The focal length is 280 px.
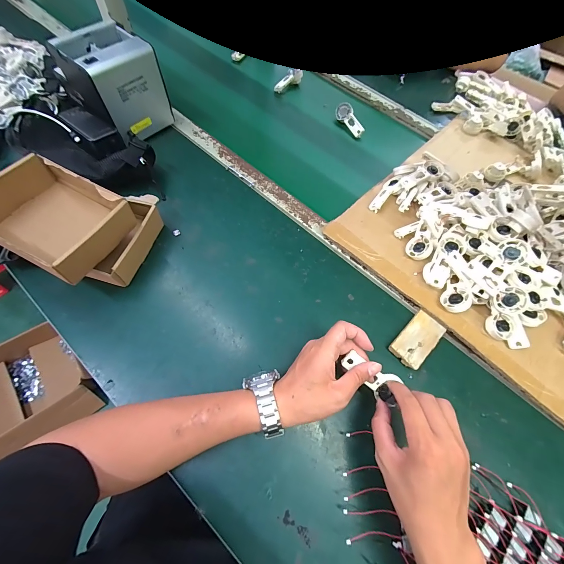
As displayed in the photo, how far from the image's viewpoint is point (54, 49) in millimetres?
471

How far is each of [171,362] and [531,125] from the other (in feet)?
2.970

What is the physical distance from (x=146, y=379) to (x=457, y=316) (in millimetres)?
469

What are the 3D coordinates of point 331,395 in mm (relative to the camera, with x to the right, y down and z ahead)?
(55, 126, 309)

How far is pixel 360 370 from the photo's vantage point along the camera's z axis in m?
0.331

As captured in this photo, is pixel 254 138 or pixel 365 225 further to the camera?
pixel 254 138

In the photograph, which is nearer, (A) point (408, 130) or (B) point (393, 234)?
(B) point (393, 234)

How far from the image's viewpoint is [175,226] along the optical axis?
0.495m

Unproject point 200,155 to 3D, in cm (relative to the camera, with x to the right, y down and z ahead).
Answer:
(-17.2, -26.7, 58.3)

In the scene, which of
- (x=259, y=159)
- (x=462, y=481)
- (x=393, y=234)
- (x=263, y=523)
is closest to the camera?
(x=462, y=481)

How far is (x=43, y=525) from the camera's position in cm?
20.5

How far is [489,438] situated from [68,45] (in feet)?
2.994

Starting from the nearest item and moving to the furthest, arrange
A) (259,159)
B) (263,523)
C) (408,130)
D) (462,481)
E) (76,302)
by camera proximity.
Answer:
(462,481), (263,523), (76,302), (259,159), (408,130)

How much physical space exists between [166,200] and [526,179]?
75.9 cm

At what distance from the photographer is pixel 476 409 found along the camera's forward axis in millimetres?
393

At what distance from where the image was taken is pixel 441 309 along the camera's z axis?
1.418 ft

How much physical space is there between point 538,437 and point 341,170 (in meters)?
0.565

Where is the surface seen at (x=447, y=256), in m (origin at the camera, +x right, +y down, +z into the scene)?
(0.255, -0.039, 0.425)

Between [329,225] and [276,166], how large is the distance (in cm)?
21.4

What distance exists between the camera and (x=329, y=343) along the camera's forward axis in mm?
323

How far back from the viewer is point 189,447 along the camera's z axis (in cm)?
31.2

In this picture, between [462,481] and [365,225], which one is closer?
[462,481]

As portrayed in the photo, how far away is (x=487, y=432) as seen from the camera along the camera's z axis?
0.382 m
